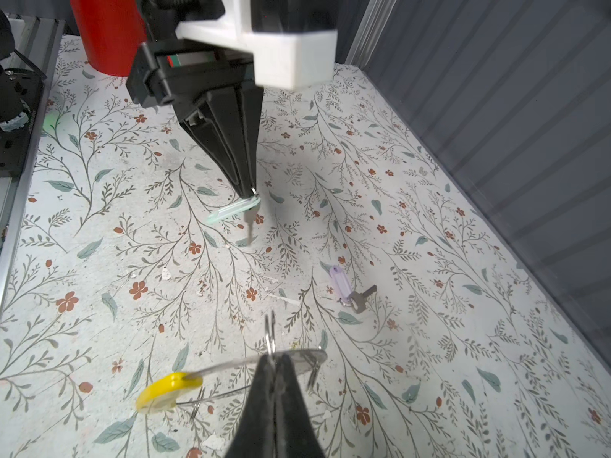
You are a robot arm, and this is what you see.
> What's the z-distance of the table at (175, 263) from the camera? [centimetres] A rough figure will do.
around 29 centimetres
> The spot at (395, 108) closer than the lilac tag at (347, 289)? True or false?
false
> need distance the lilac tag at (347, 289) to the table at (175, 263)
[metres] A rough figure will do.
around 0.22 metres
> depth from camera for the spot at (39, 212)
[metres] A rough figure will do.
around 0.26 metres
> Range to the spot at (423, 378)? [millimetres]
around 320 millimetres
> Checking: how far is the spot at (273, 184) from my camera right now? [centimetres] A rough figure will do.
around 41 centimetres
